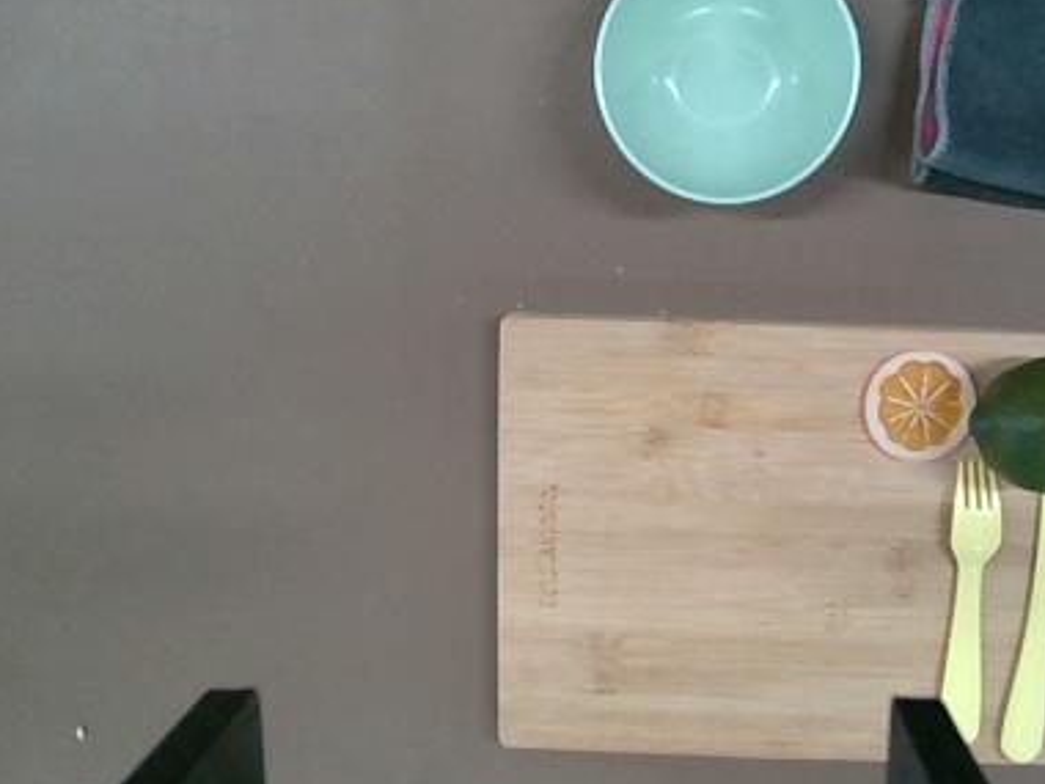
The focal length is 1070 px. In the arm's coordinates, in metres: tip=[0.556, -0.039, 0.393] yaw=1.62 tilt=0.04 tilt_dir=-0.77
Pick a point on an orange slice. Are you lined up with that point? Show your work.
Orange slice: pixel (919, 392)
Going straight down, the gripper lands at: (647, 345)
Gap right in the picture ≈ 0.139 m
Gap up in the picture ≈ -0.025 m
Picture right, in the arm's axes = (cos(yaw), sin(yaw)) = (cos(1.62), sin(1.62)) = (-0.049, 0.999)
Picture up, in the arm's axes = (-sin(yaw), cos(yaw)) = (-0.999, -0.049)
Move = gap right × picture right + gap up × picture up = 0.139 × (-0.049, 0.999) + (-0.025) × (-0.999, -0.049) = (0.018, 0.140) m
New position = tip + move = (0.556, -0.039) + (0.018, 0.140) = (0.574, 0.101) m
Length of the move = √(0.018² + 0.140²) = 0.141 m
Lined up (within 0.02 m)? 0.141 ≥ 0.02, so no
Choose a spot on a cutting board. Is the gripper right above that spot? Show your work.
Cutting board: pixel (724, 576)
Going straight down, the gripper lands at: (647, 345)
Gap right in the picture ≈ 0.040 m
Gap up in the picture ≈ -0.125 m
Picture right, in the arm's axes = (cos(yaw), sin(yaw)) = (cos(1.62), sin(1.62)) = (-0.049, 0.999)
Picture up, in the arm's axes = (-sin(yaw), cos(yaw)) = (-0.999, -0.049)
Move = gap right × picture right + gap up × picture up = 0.040 × (-0.049, 0.999) + (-0.125) × (-0.999, -0.049) = (0.123, 0.046) m
New position = tip + move = (0.556, -0.039) + (0.123, 0.046) = (0.679, 0.007) m
Length of the move = √(0.123² + 0.046²) = 0.131 m
Lined up (within 0.02 m)? 0.131 ≥ 0.02, so no
